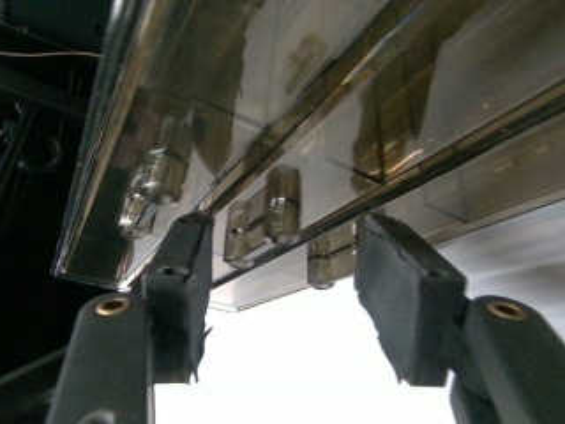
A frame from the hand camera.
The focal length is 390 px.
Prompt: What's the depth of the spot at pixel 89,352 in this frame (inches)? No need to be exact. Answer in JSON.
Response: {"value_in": 2}

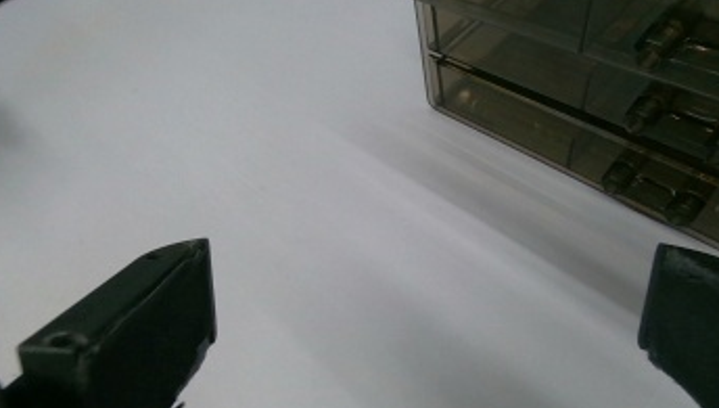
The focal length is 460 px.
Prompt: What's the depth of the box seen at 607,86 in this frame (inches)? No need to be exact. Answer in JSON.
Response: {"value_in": 6}

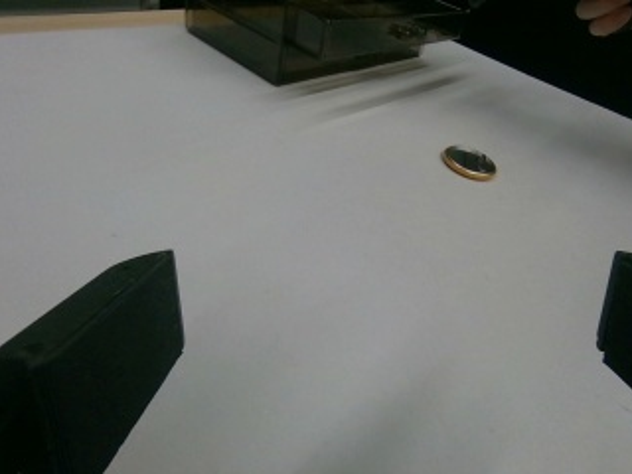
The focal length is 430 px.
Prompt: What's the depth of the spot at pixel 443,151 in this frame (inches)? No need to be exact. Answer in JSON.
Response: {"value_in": 13}

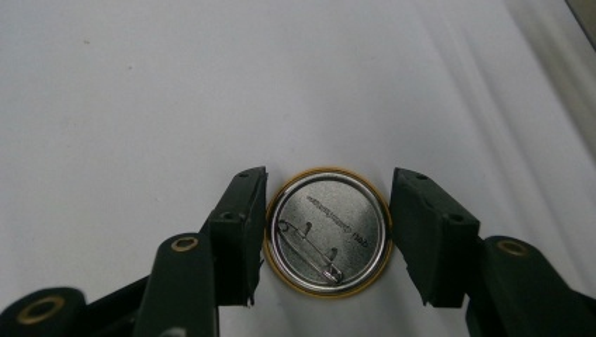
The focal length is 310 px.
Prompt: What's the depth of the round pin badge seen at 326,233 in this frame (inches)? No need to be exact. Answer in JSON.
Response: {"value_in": 4}

